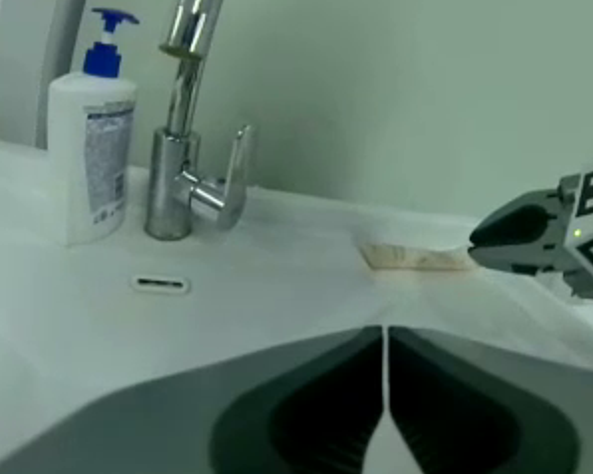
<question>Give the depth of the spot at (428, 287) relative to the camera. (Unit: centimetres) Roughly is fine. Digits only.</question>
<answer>37</answer>
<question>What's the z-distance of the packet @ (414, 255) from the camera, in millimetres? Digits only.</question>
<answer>413</answer>
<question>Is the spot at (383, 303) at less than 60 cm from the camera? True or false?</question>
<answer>true</answer>
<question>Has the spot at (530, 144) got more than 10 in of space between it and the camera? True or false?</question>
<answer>true</answer>
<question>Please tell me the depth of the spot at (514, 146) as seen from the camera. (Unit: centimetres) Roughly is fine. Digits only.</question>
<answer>59</answer>
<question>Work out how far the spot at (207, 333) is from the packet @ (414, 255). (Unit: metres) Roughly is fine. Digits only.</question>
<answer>0.29</answer>
